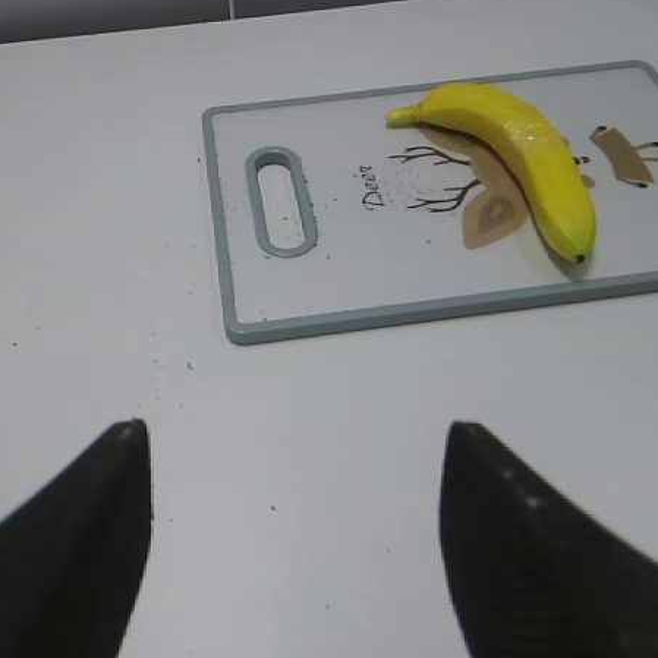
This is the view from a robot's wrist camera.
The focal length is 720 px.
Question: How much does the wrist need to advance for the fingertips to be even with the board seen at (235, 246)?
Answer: 34.9 cm

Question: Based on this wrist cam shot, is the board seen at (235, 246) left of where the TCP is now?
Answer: Yes

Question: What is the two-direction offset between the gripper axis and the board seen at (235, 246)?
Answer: Left by 3.5 cm and down by 6.9 cm

